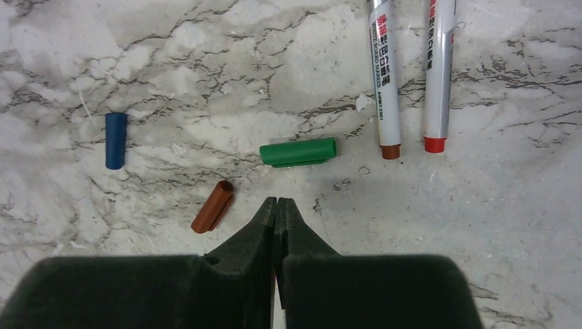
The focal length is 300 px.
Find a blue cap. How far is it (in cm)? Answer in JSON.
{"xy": [116, 119], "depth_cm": 19.6}
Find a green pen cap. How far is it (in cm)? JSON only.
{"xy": [304, 152], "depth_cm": 16.1}
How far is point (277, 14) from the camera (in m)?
0.15
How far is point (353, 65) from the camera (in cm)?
15.0
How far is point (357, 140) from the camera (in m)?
0.16
